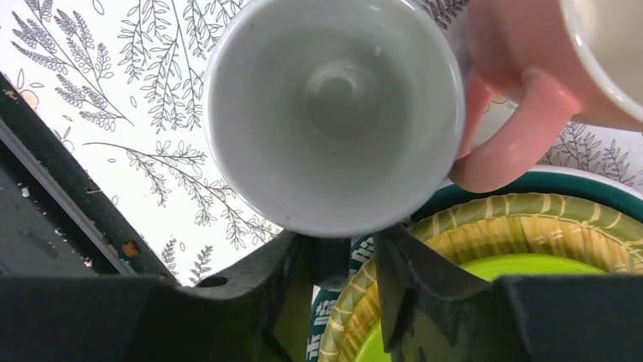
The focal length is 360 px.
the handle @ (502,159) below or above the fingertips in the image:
above
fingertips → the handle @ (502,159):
7cm
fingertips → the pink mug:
10cm
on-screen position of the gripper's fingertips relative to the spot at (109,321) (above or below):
above
